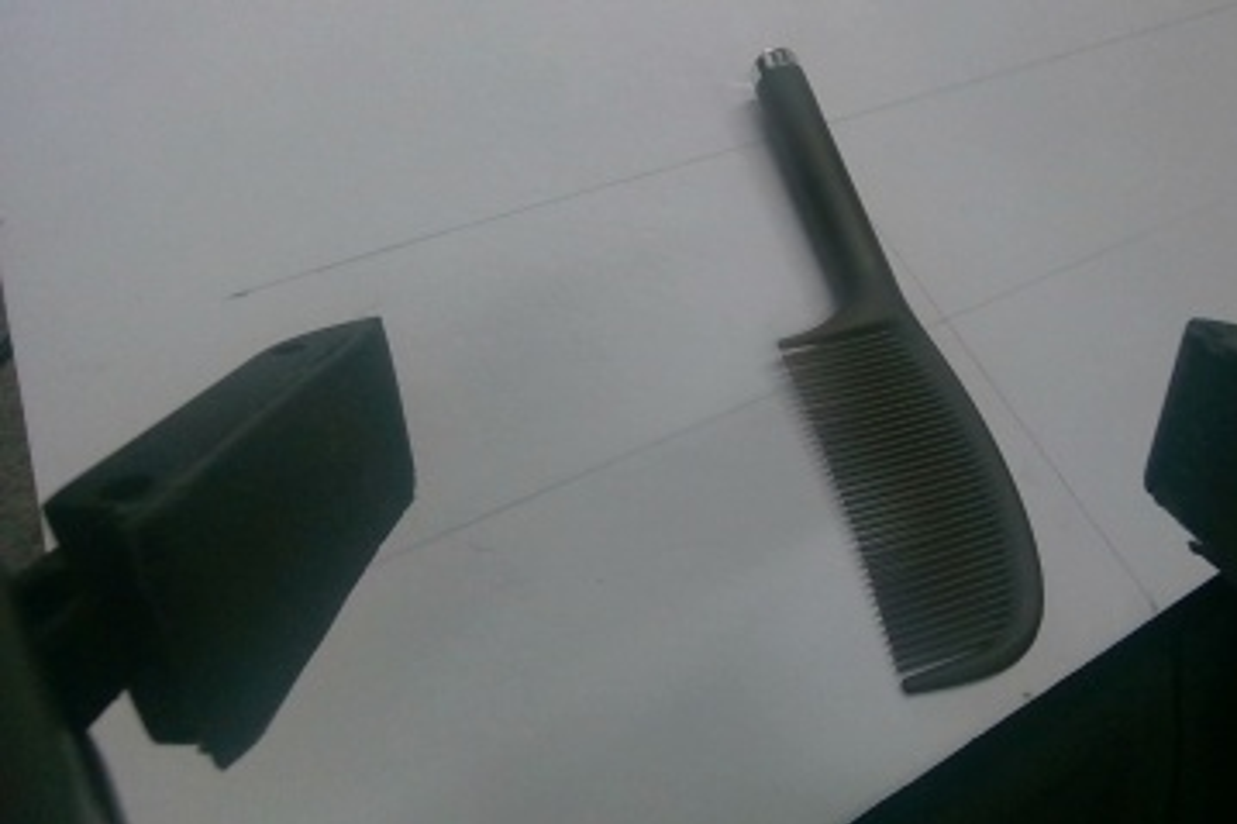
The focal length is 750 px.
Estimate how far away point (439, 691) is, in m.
0.18
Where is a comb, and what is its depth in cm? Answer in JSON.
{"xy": [914, 429], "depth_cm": 22.6}
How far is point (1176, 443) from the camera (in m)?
0.09
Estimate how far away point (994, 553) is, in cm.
21.3
